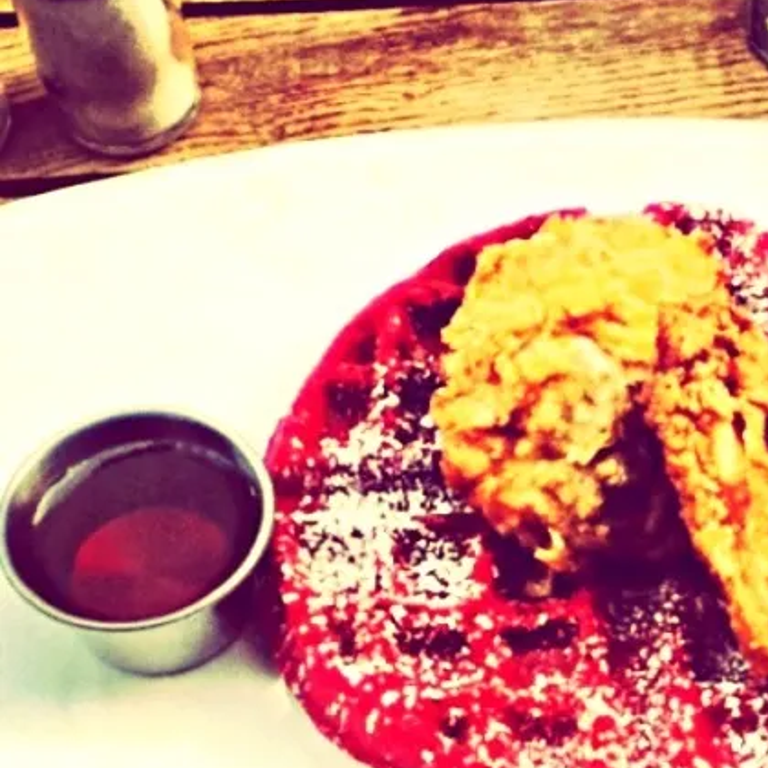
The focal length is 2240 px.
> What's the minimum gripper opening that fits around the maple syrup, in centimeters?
~5.8cm
